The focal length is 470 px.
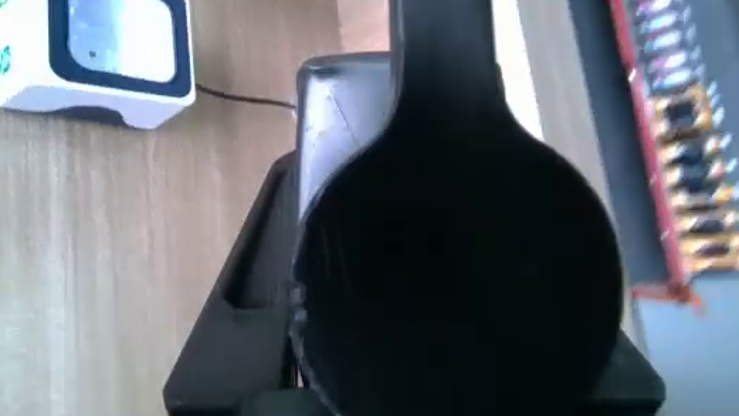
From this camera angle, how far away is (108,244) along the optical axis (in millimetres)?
324

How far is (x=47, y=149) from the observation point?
303mm

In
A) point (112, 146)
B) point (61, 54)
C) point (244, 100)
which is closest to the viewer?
point (61, 54)

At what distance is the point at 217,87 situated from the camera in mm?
429

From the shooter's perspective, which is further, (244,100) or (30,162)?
(244,100)

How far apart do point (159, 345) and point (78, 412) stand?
0.066m

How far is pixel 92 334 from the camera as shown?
0.306m

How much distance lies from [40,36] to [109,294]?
0.176 m

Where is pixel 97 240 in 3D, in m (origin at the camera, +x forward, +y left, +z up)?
(0.319, 0.194, -0.023)

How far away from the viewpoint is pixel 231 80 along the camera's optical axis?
44.3 cm

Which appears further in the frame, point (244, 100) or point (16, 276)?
point (244, 100)

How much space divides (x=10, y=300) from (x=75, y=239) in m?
0.053

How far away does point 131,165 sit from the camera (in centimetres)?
34.8

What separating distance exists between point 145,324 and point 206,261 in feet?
0.231

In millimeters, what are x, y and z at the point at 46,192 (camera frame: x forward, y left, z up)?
(298, 219, 10)

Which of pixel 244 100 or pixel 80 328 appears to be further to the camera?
pixel 244 100

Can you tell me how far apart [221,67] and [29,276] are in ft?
0.816

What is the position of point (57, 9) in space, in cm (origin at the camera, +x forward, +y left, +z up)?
(27.0, 19.4, 12.4)

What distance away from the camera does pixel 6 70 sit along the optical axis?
272mm

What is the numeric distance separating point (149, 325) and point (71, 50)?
198mm

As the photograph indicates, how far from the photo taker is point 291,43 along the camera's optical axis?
52.4cm

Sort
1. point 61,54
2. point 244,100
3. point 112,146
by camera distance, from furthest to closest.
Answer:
1. point 244,100
2. point 112,146
3. point 61,54

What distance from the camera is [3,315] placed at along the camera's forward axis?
269mm
